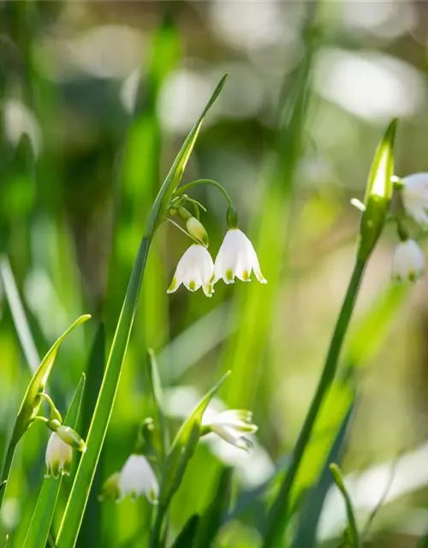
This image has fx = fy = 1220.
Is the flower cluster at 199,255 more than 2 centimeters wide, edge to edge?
yes
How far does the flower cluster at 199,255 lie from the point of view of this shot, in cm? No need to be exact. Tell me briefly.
About 53 centimeters.
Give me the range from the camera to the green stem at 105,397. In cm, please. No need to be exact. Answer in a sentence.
I'd estimate 51 centimeters.
